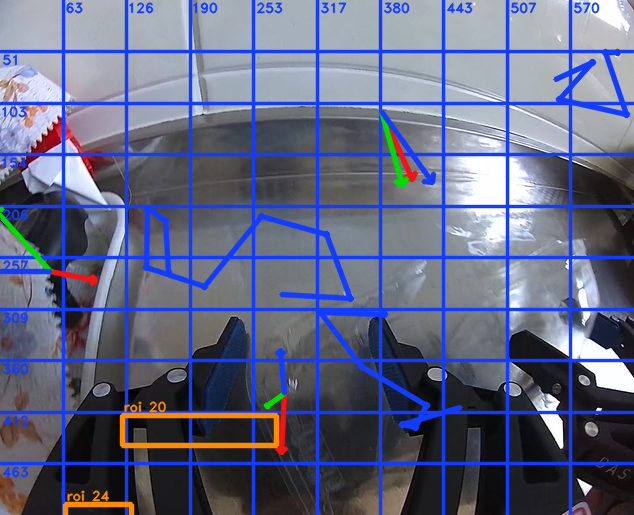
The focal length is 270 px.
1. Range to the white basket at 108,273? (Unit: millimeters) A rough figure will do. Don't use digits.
one hundred fifteen millimetres
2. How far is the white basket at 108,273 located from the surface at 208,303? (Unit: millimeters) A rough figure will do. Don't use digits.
sixty-one millimetres
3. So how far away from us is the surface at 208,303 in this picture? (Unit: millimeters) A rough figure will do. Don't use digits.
one hundred thirty-six millimetres
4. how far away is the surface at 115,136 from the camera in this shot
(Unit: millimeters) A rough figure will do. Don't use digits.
one hundred thirty-nine millimetres
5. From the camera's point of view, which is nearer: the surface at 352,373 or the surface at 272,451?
the surface at 272,451
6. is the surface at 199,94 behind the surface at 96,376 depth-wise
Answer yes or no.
yes
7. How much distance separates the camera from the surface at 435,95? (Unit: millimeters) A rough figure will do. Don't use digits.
one hundred sixty-one millimetres
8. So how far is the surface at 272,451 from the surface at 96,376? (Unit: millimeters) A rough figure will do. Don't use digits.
one hundred millimetres
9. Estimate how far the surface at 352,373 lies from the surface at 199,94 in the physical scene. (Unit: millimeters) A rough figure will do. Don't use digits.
one hundred eighty-six millimetres
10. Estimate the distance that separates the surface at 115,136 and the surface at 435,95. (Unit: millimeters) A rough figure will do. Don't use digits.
two hundred thirty-seven millimetres
